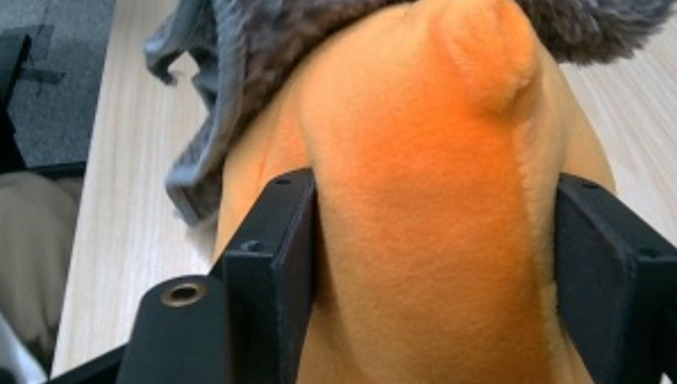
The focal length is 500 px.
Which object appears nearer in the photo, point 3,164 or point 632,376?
point 632,376

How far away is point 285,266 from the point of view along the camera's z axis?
72 mm

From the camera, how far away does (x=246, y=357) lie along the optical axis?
74 mm

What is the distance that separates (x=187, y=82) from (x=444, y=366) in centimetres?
23.2

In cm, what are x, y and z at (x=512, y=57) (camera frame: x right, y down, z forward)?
(2.8, -2.2, 7.8)

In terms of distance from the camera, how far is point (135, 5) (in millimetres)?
316

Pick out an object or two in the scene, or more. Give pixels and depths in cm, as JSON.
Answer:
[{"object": "orange plush", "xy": [435, 180], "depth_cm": 8.2}]

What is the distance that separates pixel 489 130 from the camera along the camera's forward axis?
8.2cm

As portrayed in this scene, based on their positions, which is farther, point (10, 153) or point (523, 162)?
point (10, 153)

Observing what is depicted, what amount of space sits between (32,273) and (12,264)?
12mm

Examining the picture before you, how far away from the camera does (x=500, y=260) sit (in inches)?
3.25

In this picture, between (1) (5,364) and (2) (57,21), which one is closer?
(1) (5,364)

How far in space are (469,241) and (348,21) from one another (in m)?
0.066

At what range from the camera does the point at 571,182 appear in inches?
3.53

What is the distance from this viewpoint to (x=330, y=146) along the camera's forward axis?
9.1cm

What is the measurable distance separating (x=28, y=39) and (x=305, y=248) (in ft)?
5.014

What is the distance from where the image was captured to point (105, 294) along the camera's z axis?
205mm

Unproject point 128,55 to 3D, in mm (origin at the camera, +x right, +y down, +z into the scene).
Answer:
(-119, -78, 289)
